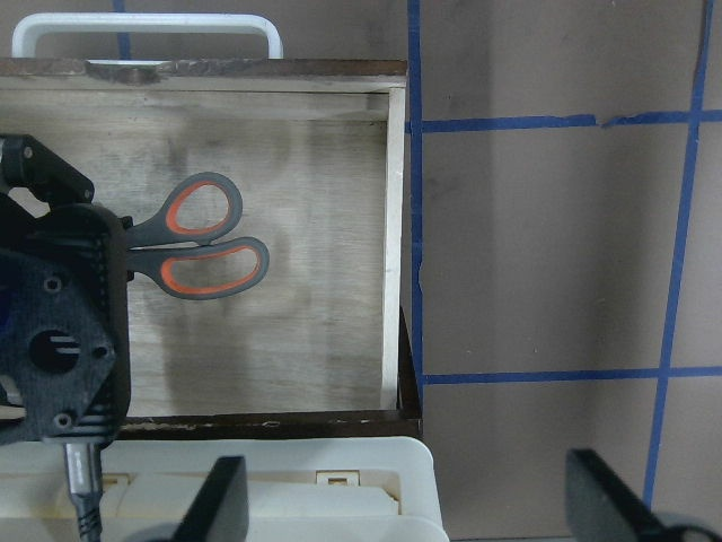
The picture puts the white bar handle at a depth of 320 mm.
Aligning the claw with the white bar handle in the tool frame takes 215 mm to the left and 192 mm up.
